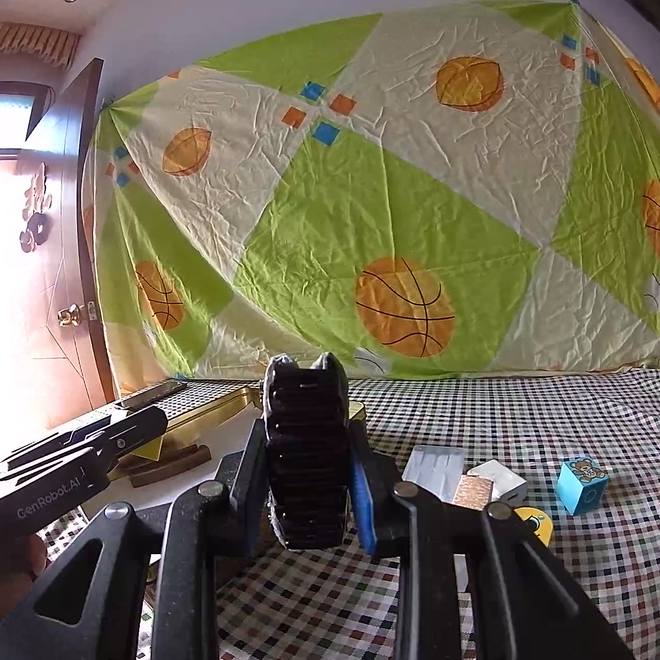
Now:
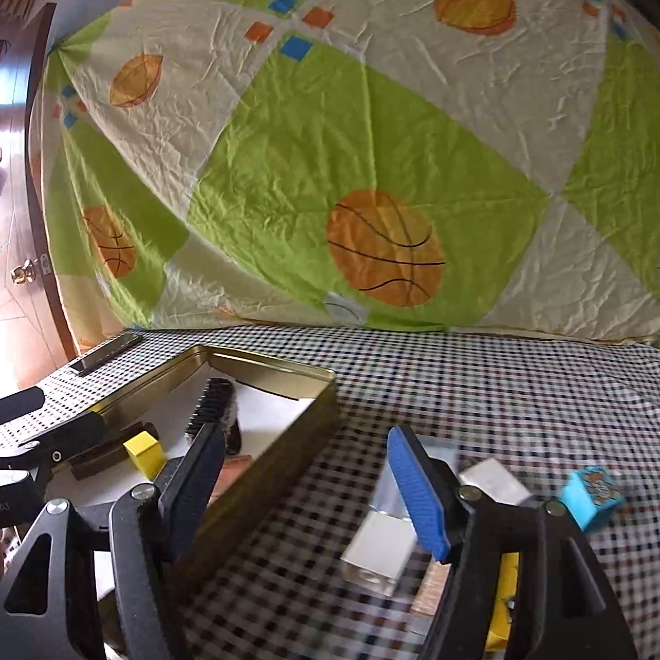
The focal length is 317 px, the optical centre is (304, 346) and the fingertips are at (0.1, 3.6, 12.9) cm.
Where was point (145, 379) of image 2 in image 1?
[195, 413]
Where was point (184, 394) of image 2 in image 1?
[232, 428]
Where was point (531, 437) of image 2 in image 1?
[530, 449]
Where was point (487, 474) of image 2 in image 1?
[489, 470]
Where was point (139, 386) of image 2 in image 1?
[189, 418]
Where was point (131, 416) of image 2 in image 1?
[184, 441]
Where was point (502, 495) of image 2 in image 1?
[500, 483]
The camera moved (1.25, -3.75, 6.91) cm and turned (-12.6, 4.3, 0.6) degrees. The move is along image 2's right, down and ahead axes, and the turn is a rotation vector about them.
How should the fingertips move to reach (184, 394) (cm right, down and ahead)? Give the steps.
Same point in image 1: (232, 428)
Lens distortion: small
Corrected for the turn = (232, 428) rotated by (12.6, -4.3, -0.6) degrees = (210, 358)
Shift in y = 358 - 394 = -36 px
Pixels from centre = 358 - 346 = 12 px
Depth = (focal length · move down - pixels from centre · move ahead) / shift = (317 · (-3.75) - 12 · 6.91) / (-36) = (-1188.75 - 82.92) / (-36) = -1271.67 / (-36) = 35.3 cm
Right of the camera ≈ -14.2 cm
Down from the camera ≈ 5.6 cm
Offset = (right, down, depth) - fingertips = (-14.2, 5.6, 35.3) - (0.1, 3.6, 12.9) = (-14.3, 2.0, 22.4) cm
Between the fingers? no
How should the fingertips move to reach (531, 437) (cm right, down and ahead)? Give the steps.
Same point in image 1: (530, 449)
Lens distortion: too large to triangulate
Depth ≈ 22.4 cm
Right of the camera ≈ 20.5 cm
Down from the camera ≈ 8.2 cm
Offset = (right, down, depth) - fingertips = (20.5, 8.2, 22.4) - (0.1, 3.6, 12.9) = (20.4, 4.6, 9.5) cm
Between the fingers? no
